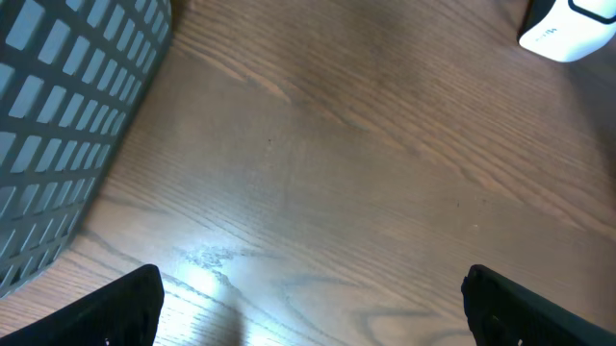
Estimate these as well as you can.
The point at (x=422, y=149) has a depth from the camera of 412 mm.
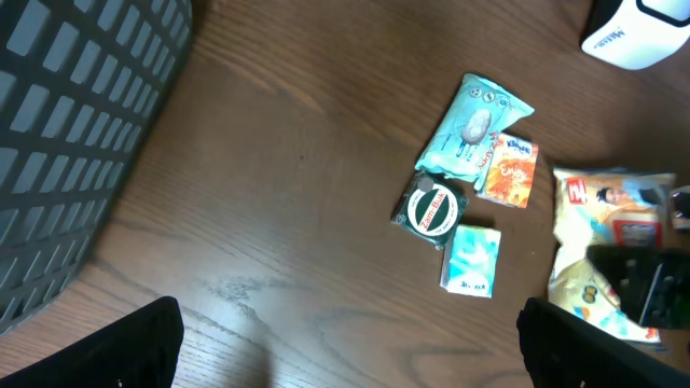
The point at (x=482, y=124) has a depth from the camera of 373 mm.
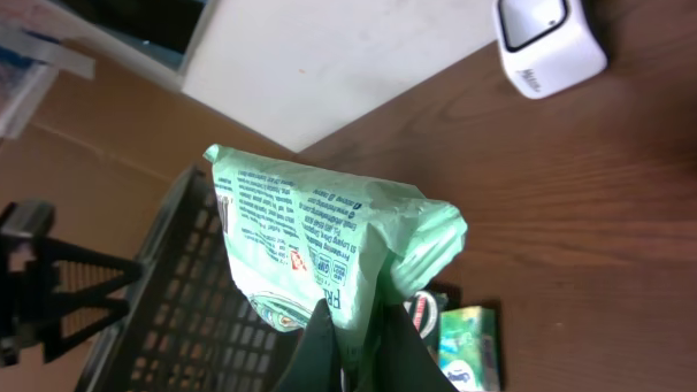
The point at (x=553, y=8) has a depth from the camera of 378 mm.
